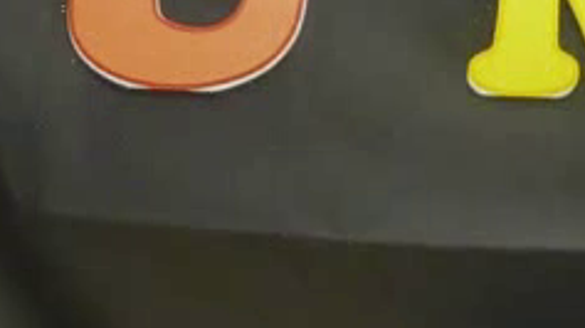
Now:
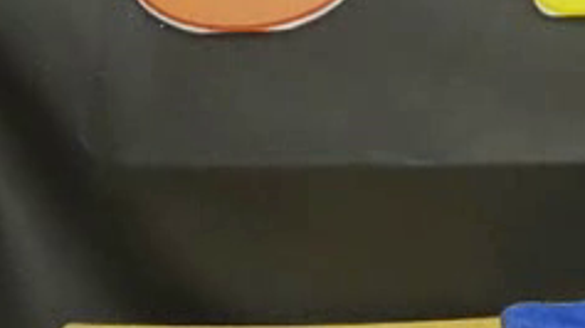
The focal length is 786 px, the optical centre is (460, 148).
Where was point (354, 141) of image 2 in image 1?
[271, 209]
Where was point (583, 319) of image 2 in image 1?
out of view
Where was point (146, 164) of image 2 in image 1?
[71, 213]
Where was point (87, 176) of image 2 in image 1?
[15, 220]
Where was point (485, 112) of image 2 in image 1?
[404, 188]
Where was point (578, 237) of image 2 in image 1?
[491, 322]
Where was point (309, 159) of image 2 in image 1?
[226, 223]
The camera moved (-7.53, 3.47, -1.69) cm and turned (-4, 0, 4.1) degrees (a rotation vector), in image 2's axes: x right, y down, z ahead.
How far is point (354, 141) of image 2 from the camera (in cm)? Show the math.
Match in image 1: (271, 209)
Lens distortion: too large to triangulate
Depth ≈ 75.6 cm
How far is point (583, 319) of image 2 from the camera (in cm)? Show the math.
Match in image 1: out of view, so can't triangulate
Depth ≈ 67.5 cm
